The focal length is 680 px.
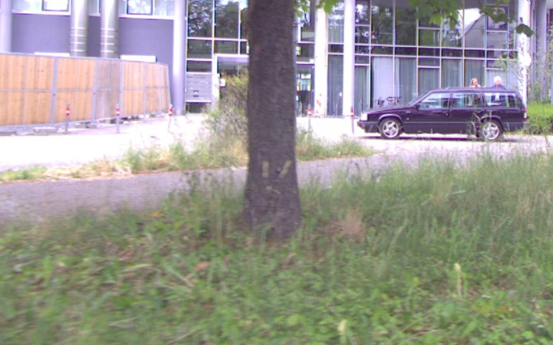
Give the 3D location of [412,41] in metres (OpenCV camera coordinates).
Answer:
(7.75, -7.15, 37.49)

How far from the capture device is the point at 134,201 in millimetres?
8063

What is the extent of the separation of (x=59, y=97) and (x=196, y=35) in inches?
774

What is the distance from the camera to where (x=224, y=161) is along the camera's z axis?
5.38 m

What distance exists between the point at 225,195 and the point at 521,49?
771 inches

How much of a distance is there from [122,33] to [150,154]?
2245 cm

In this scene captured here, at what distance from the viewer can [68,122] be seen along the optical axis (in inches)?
837

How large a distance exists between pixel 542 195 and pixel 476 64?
96.4ft

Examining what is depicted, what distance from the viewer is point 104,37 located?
3052 cm

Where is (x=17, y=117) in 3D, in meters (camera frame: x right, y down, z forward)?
(-7.18, -1.52, 19.52)

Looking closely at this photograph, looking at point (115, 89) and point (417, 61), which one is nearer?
point (115, 89)

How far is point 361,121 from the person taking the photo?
18.8m

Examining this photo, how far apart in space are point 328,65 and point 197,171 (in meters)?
27.9

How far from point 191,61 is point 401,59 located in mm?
12871

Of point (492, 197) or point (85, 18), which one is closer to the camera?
point (492, 197)

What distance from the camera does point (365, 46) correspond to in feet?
108

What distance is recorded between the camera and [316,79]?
32791 mm

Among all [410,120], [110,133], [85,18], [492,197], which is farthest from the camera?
[85,18]

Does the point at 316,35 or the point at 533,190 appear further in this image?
the point at 316,35

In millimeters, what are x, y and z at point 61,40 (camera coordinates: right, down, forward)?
(-9767, -5842, 31395)

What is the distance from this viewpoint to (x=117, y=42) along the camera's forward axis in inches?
1246

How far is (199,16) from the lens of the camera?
4214 centimetres

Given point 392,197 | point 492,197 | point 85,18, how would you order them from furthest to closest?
point 85,18 > point 392,197 > point 492,197
